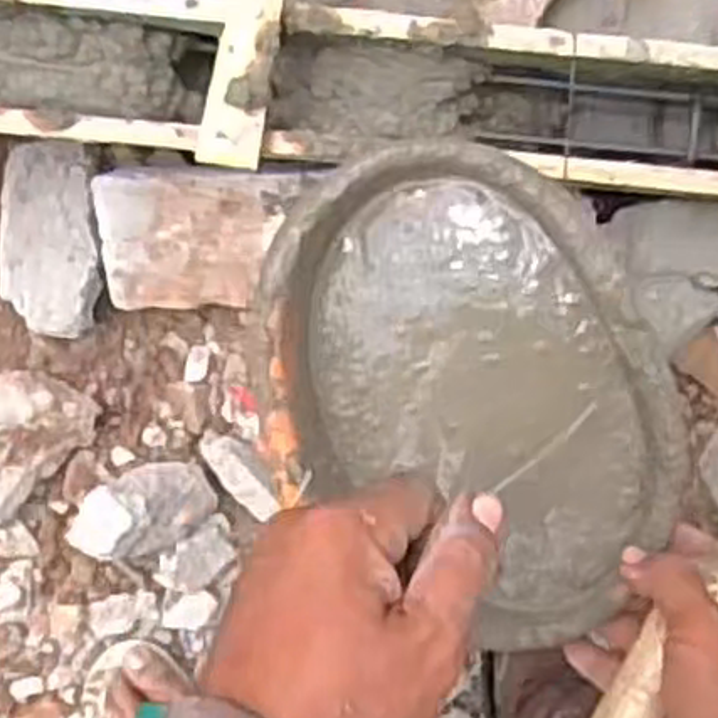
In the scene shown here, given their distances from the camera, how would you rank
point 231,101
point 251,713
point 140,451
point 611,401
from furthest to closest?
point 140,451 > point 231,101 > point 611,401 > point 251,713

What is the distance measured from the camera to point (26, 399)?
948mm

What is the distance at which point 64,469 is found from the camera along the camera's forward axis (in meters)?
0.993

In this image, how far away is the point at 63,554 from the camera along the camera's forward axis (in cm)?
101.7

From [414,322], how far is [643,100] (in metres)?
0.477

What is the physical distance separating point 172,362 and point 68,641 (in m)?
0.265

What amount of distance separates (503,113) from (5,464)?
500 millimetres

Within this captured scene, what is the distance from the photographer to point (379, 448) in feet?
2.159

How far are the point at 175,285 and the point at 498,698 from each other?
41.4cm

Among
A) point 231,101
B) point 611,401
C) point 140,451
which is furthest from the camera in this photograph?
point 140,451

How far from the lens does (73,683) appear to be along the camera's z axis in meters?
1.056

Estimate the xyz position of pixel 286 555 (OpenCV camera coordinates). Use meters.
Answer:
(-0.025, 0.069, 0.406)

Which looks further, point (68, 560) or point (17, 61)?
point (68, 560)

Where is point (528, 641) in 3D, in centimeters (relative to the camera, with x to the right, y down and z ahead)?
(9.3, 15.5, 63.4)

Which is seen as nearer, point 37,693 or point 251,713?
point 251,713

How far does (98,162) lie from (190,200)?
0.122 meters

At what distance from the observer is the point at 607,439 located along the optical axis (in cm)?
62.0

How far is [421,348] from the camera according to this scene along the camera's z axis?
0.641 metres

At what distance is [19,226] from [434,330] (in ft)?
1.539

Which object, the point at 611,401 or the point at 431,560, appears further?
the point at 611,401

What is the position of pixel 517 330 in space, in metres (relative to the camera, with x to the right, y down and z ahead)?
(0.087, -0.016, 0.627)

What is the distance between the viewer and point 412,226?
2.062 ft

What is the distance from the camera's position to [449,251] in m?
0.627
